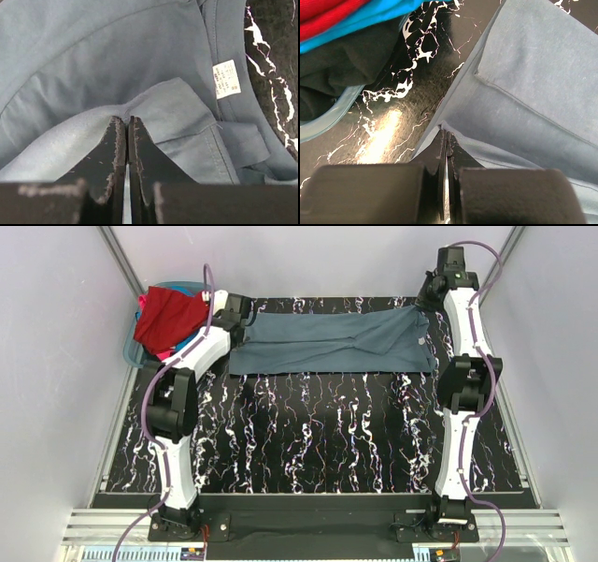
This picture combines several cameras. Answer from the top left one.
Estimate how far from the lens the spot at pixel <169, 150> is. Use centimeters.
about 23.4cm
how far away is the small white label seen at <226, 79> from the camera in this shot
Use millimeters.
about 266mm
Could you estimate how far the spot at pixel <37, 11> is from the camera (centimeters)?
about 27.2cm
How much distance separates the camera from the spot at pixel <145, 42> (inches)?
about 10.7in
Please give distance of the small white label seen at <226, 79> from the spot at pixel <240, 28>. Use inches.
about 1.6in
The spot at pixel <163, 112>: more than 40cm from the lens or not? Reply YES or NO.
NO
